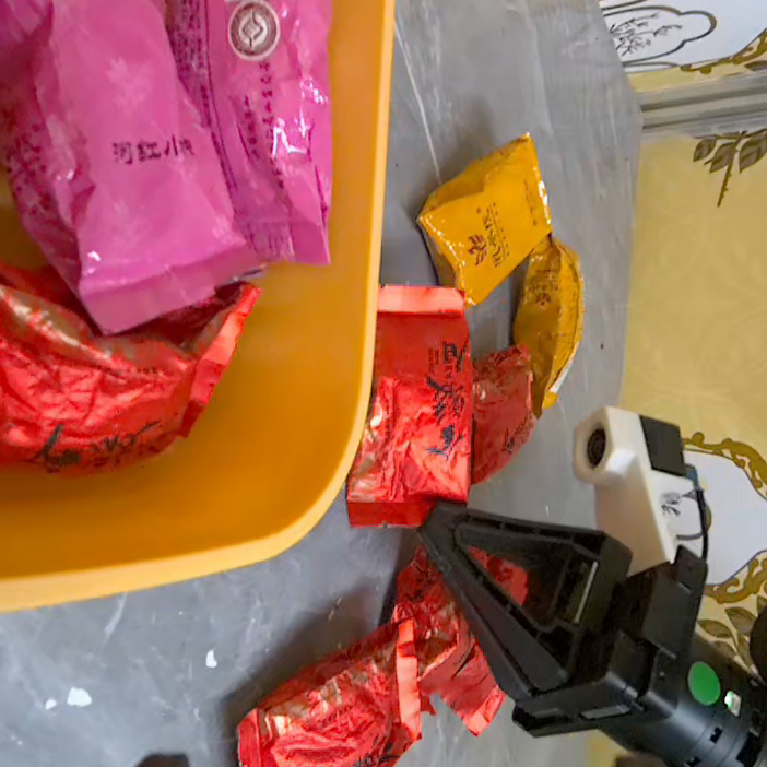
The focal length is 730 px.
Prompt: Grasp planning: width of the orange-yellow tea bag at pixel <487, 213>?
Response: 58 mm.

Prompt: From where the camera stands, is the orange-yellow tea bag at pixel <487, 213> or the red tea bag at pixel <415, 440> closer?
Response: The red tea bag.

